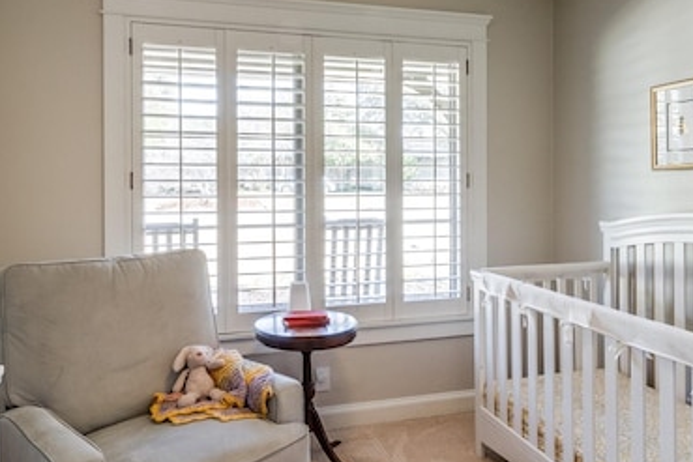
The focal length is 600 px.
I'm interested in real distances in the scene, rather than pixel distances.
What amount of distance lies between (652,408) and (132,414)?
1.95 m

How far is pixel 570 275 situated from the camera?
2.80m

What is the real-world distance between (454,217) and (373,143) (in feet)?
2.01

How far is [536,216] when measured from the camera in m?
3.43

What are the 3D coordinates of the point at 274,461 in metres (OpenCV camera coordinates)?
(-0.23, 0.73, 1.95)

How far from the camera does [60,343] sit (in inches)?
81.8

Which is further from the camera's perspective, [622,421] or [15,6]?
[15,6]

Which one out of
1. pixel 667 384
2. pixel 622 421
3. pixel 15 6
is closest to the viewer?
pixel 667 384

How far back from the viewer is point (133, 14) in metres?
2.70

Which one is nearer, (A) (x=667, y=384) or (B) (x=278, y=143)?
(A) (x=667, y=384)

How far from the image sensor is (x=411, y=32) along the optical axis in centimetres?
308

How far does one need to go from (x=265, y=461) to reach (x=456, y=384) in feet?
5.42

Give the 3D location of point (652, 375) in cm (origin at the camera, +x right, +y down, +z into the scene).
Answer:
(141, 66, 278)

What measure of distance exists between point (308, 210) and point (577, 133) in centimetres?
155

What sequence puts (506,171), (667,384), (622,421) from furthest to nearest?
(506,171) → (622,421) → (667,384)

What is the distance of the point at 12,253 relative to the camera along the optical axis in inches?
105

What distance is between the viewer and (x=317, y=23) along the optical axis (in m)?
2.95

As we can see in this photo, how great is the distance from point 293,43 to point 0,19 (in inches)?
50.8

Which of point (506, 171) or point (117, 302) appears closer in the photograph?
point (117, 302)

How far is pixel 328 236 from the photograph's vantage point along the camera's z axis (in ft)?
9.94

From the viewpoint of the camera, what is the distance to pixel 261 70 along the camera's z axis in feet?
9.44

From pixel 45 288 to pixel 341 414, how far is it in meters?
1.61

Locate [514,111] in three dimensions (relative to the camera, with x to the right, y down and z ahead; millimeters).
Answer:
(958, -687, 3350)
